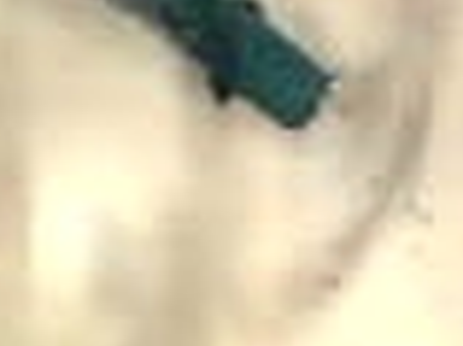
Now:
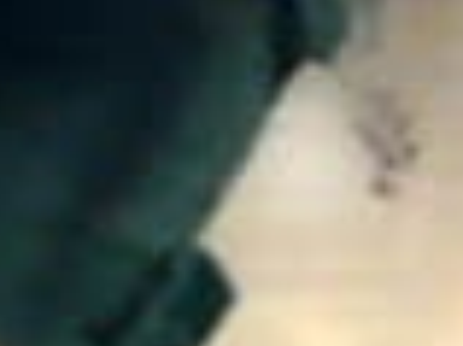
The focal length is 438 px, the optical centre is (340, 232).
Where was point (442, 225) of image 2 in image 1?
[355, 131]
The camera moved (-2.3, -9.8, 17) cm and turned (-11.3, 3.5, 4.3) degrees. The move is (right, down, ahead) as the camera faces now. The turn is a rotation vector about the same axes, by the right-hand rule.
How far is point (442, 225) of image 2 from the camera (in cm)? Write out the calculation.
In image 1: (355, 131)
Lens distortion: small
Corrected for the turn = (355, 131) rotated by (11.3, -3.5, -4.3) degrees = (317, 34)
Parallax in y = 34 − 225 = -191 px
Pixels from centre = 34 − 232 = -198 px
Depth = (focal length × move down − pixels from centre × move ahead) / parallax = (438 × (-9.8) − (-198) × 17) / (-191) = (-4292.4 − (-3366)) / (-191) = -926.4 / (-191) = 4.9 cm
